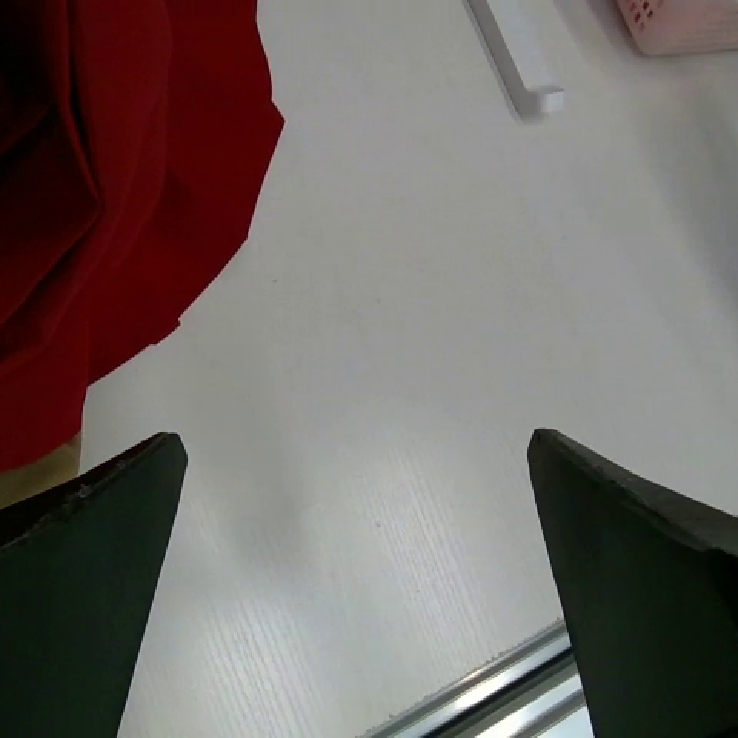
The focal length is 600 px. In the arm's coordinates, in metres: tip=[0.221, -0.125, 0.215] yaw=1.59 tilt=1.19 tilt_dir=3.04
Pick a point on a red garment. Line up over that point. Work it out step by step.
Red garment: pixel (97, 185)
Spot straight below the gripper: (251, 499)
Error right in the image ≈ -0.074 m
Error up in the image ≈ 0.089 m
Image right, in the arm's axes = (cos(yaw), sin(yaw)) = (cos(1.59), sin(1.59)) = (-0.019, 1.000)
Image up, in the arm's axes = (-sin(yaw), cos(yaw)) = (-1.000, -0.019)
Move = error right × image right + error up × image up = -0.074 × (-0.019, 1.000) + 0.089 × (-1.000, -0.019) = (-0.088, -0.076) m
Target = tip + move = (0.221, -0.125) + (-0.088, -0.076) = (0.133, -0.201) m
Distance to move = √((-0.088)² + (-0.076)²) = 0.116 m
Lined up before moving (within 0.02 m)? 0.116 ≥ 0.02, so no
